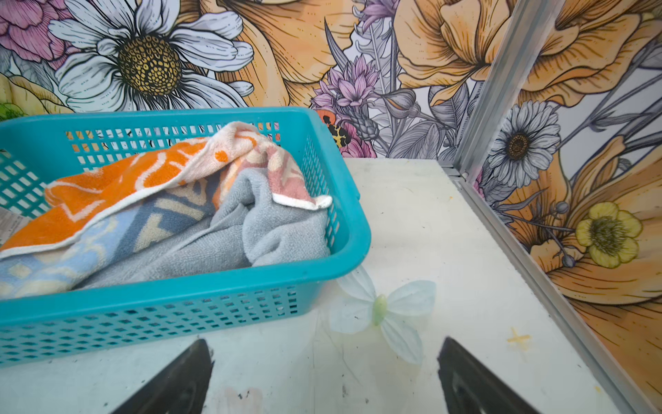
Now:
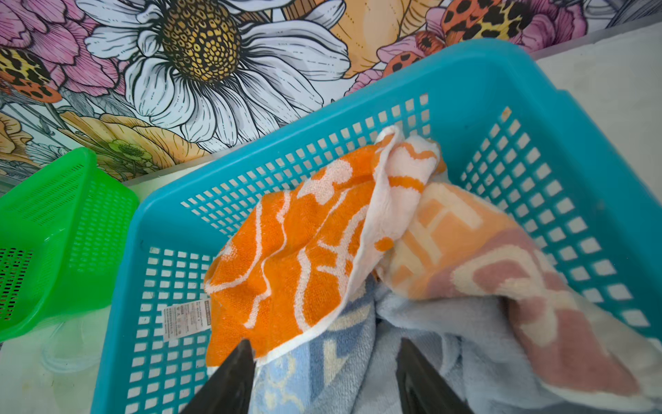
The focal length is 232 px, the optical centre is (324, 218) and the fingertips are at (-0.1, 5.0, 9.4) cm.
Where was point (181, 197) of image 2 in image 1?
[69, 127]
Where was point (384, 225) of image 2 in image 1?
[224, 146]
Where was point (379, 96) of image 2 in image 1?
[250, 112]
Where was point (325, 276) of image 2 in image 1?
[173, 168]
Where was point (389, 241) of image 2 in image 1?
[225, 155]
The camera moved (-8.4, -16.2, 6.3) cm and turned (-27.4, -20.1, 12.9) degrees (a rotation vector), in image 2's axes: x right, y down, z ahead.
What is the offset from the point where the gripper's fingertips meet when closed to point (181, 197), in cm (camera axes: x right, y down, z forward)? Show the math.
Same point in image 1: (69, 127)
Lens distortion: small
Corrected for the turn = (69, 127) rotated by (27.4, 20.1, -12.9) degrees = (144, 72)
Parallax in y = 72 - 197 = -125 px
Pixels from centre = 72 - 218 = -146 px
Depth = (focal length × move down - pixels from centre × move ahead) / parallax = (232 × (-16.2) - (-146) × 6.3) / (-125) = (-3758.4 - (-919.8)) / (-125) = -2838.6 / (-125) = 22.7 cm
Right of the camera = (x - centre x) × depth / focal length = (181 - 324) × 22.7 / 232 = -14.0 cm
Down from the camera = (y - centre y) × depth / focal length = (197 - 218) × 22.7 / 232 = -2.1 cm
Offset = (right, down, depth) - fingertips = (-14.0, -2.1, 22.7) - (-0.1, 5.0, 9.4) = (-13.9, -7.1, 13.3) cm
Between the fingers? no
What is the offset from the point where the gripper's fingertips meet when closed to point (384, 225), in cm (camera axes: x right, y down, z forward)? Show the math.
Same point in image 1: (224, 146)
Lens distortion: small
Corrected for the turn = (224, 146) rotated by (27.4, 20.1, -12.9) degrees = (268, 31)
Parallax in y = 31 - 225 = -194 px
Pixels from centre = 31 - 218 = -187 px
Depth = (focal length × move down - pixels from centre × move ahead) / parallax = (232 × (-16.2) - (-187) × 6.3) / (-194) = (-3758.4 - (-1178.1)) / (-194) = -2580.3 / (-194) = 13.3 cm
Right of the camera = (x - centre x) × depth / focal length = (384 - 324) × 13.3 / 232 = 3.4 cm
Down from the camera = (y - centre y) × depth / focal length = (225 - 218) × 13.3 / 232 = 0.4 cm
Offset = (right, down, depth) - fingertips = (3.4, 0.4, 13.3) - (-0.1, 5.0, 9.4) = (3.5, -4.6, 3.9) cm
Between the fingers? no
